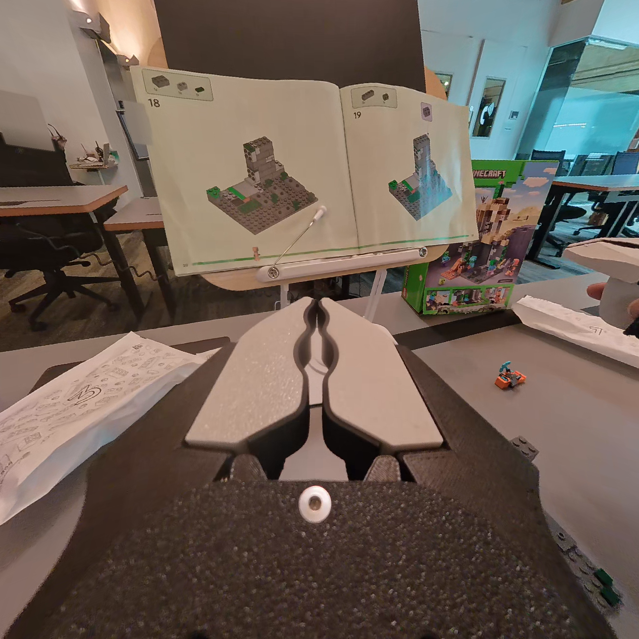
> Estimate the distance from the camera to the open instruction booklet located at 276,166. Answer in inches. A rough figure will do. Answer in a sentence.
As far as I can tell, the open instruction booklet located at 276,166 is 11 in from the camera.
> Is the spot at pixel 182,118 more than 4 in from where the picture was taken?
Yes
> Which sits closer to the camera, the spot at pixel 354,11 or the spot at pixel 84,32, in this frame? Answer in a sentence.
Depth-wise, of the spot at pixel 354,11 and the spot at pixel 84,32, the nearer is the spot at pixel 354,11.
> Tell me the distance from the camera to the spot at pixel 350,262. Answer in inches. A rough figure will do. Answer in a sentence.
The photo places the spot at pixel 350,262 at a depth of 12 in.
